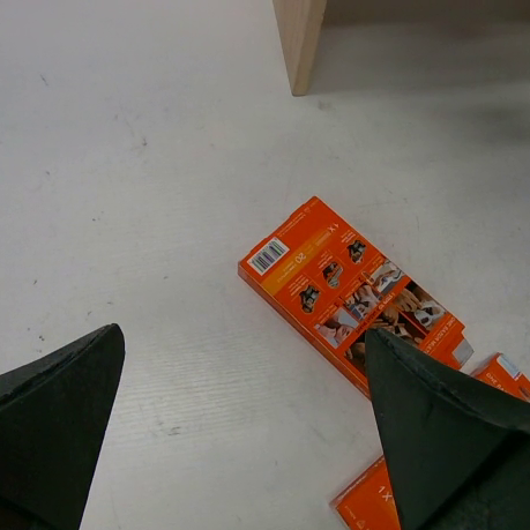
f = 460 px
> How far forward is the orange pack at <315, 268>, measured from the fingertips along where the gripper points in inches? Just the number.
6.9
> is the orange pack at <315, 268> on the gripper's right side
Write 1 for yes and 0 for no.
1
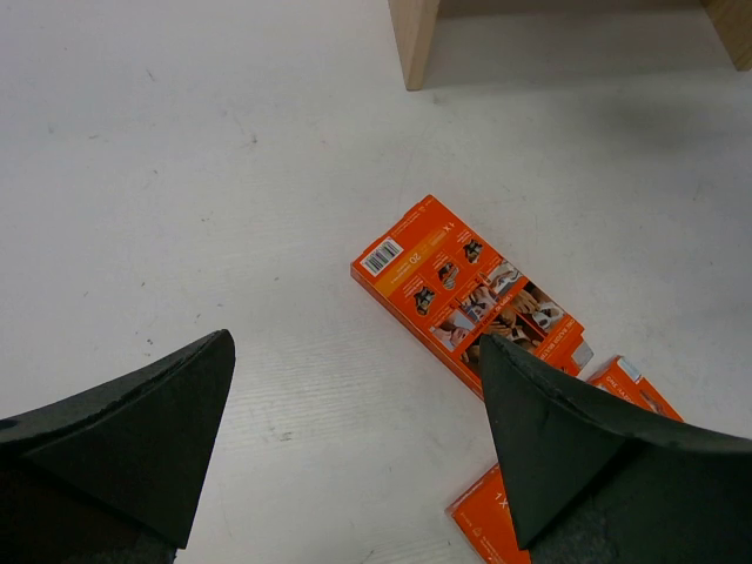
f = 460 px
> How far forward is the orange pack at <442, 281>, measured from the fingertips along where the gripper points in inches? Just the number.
6.5
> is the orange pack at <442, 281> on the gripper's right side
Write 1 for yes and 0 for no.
1
